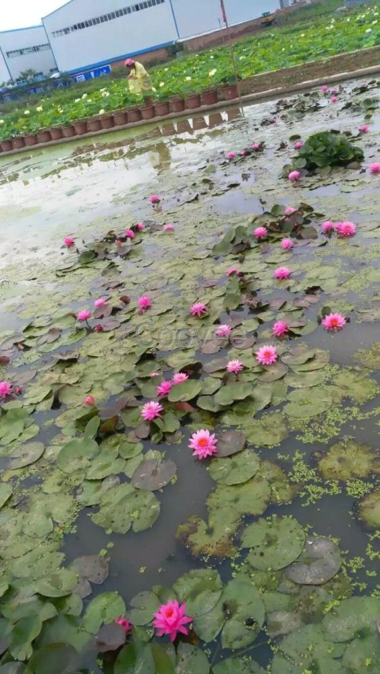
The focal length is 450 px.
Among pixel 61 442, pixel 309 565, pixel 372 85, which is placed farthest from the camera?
pixel 372 85

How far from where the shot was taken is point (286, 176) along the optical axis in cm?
463

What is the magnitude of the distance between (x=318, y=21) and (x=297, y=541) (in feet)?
92.3

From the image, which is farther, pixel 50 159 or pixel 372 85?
pixel 50 159

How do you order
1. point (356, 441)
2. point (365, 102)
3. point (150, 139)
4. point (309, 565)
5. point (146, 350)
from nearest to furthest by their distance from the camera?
1. point (309, 565)
2. point (356, 441)
3. point (146, 350)
4. point (365, 102)
5. point (150, 139)

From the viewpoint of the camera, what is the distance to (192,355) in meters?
2.42

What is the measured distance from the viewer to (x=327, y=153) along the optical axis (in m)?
4.40

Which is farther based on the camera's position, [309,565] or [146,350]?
[146,350]

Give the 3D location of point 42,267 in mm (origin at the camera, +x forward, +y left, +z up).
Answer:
(4387, 1434, 671)

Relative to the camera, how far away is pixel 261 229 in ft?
11.1

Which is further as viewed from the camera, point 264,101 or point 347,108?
point 264,101

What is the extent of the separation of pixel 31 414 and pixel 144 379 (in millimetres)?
628

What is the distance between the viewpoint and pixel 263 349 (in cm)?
215

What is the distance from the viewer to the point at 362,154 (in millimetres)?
4371

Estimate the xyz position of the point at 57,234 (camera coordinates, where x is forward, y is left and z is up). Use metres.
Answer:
(5.21, 1.52, 1.18)

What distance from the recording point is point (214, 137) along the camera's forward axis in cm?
788

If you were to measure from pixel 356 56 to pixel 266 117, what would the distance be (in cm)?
450

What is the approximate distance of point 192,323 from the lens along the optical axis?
2.68 metres

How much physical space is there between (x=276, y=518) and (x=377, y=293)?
145cm

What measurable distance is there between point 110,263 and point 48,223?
7.50 ft

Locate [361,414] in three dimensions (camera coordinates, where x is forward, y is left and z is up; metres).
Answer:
(1.77, -0.67, -0.31)

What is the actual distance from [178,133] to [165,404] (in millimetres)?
8756

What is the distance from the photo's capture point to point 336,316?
2.24 m
